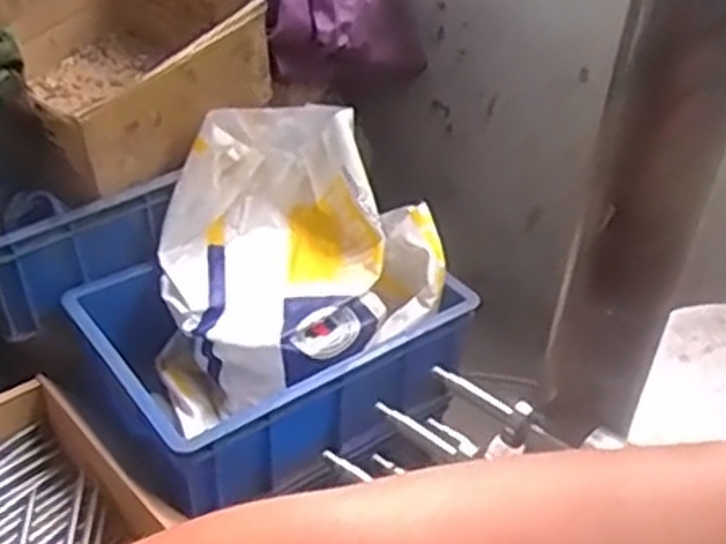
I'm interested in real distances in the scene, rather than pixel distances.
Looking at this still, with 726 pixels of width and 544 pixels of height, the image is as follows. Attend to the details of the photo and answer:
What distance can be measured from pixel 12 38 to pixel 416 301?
524 millimetres

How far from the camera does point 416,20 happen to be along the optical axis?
1.446 m

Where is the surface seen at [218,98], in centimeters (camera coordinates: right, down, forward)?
(-17.1, -20.3, 108.4)

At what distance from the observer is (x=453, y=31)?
4.590ft

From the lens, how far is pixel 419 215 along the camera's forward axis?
3.547 ft

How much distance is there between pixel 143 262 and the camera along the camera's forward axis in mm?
1081

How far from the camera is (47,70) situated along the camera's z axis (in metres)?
1.222

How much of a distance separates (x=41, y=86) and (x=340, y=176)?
40.7cm

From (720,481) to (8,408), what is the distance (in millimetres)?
873

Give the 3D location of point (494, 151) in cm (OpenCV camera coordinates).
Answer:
(19.3, -17.6, 137.3)

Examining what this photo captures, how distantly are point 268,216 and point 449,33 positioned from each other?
0.458m

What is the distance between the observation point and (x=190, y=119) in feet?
3.506

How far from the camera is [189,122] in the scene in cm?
107.0

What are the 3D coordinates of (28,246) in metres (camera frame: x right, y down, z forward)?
(-0.368, -0.028, 1.001)

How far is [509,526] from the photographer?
287mm

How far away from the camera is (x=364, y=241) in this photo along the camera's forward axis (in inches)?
43.49
